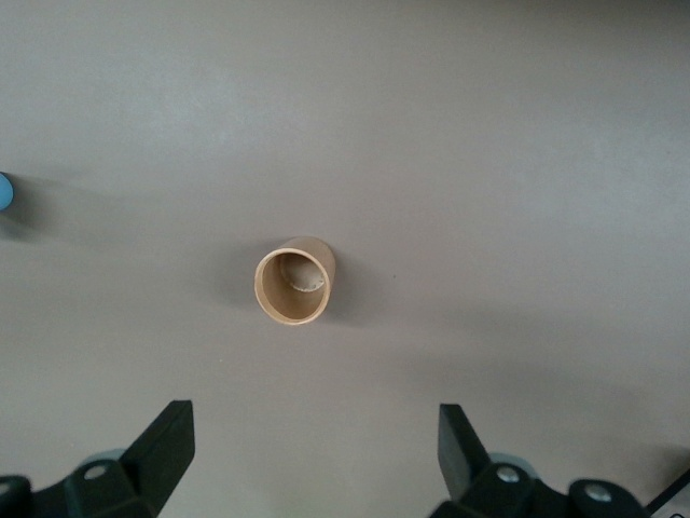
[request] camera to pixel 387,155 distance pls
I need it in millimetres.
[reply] 533
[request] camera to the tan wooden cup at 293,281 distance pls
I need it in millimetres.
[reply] 546
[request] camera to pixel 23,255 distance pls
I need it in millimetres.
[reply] 569
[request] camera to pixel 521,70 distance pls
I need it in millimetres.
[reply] 510
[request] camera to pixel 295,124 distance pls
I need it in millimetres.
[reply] 529
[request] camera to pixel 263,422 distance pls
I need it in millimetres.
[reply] 604
